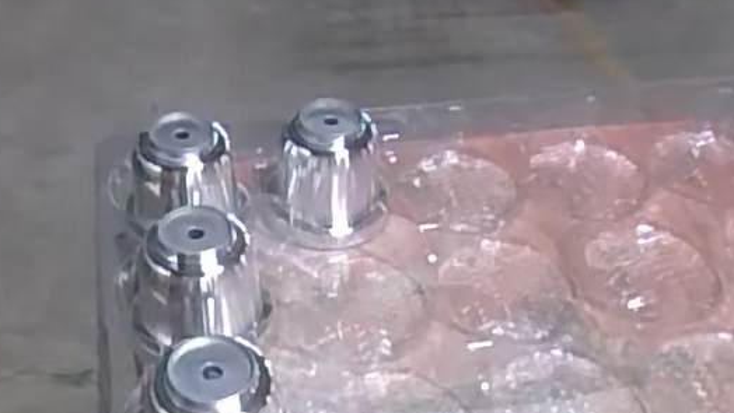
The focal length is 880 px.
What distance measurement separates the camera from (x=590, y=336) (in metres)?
0.59

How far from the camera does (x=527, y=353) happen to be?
0.57 meters

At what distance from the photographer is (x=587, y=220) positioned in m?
0.68

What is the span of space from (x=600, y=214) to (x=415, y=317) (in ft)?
0.60

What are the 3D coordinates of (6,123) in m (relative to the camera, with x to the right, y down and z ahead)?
(-0.834, -0.192, 1.978)

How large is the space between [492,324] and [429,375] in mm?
61

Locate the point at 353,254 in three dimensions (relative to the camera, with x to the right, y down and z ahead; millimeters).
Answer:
(-10, 35, 641)

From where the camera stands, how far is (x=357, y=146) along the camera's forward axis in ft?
2.03

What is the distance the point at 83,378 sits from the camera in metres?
1.42

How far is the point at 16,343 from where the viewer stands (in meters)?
1.42

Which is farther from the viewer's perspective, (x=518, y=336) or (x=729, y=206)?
(x=729, y=206)

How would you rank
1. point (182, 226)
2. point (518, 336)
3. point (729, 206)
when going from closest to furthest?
point (182, 226) < point (518, 336) < point (729, 206)

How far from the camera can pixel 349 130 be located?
61.4 cm

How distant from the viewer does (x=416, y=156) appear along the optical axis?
73.1 cm

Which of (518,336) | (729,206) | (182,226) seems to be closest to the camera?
(182,226)

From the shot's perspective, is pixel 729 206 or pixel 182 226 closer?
pixel 182 226

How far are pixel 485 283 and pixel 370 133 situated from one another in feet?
0.44

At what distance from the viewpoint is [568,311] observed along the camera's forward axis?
0.61m

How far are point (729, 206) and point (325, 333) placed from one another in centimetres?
35.3

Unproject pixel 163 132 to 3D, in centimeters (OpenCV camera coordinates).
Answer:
(-14.3, -5.2, 60.7)

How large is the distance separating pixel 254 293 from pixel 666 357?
27.1cm

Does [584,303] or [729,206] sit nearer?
[584,303]

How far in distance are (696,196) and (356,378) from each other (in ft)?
1.09
